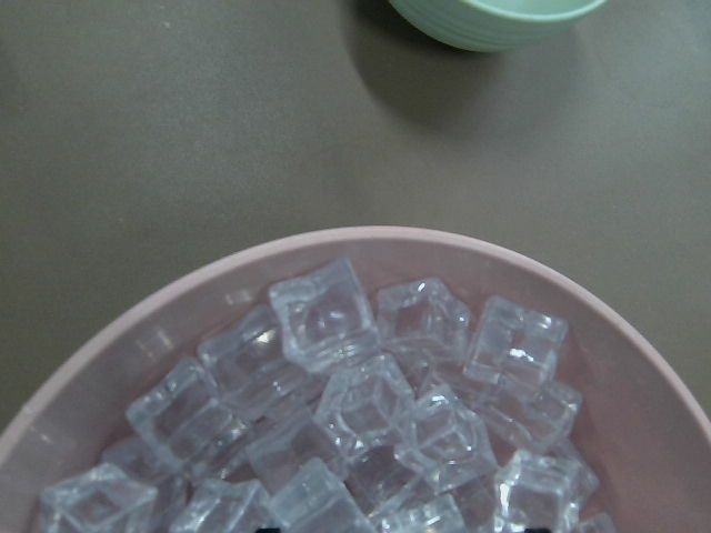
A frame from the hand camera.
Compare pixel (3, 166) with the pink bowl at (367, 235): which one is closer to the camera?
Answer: The pink bowl at (367, 235)
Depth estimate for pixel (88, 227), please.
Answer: Around 21.0 cm
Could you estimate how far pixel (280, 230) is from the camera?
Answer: Around 22.8 cm
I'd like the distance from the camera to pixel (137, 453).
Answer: Around 13.8 cm
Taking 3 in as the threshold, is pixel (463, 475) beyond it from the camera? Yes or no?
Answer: Yes
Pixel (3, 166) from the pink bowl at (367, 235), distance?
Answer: Around 16.5 cm
